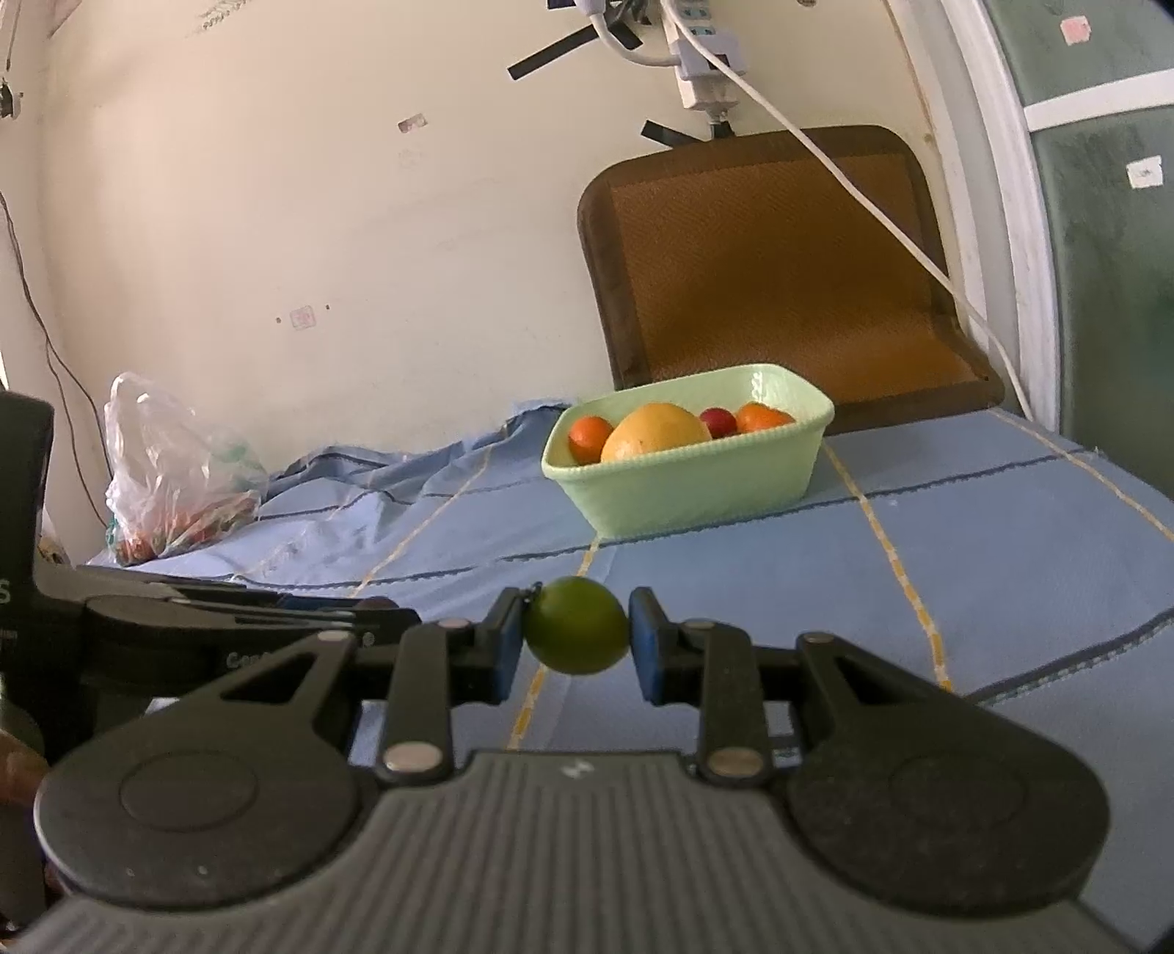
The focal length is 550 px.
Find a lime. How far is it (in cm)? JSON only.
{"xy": [575, 623], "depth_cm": 12.9}
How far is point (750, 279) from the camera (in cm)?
48.6
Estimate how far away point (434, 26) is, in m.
0.445
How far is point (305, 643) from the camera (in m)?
0.082
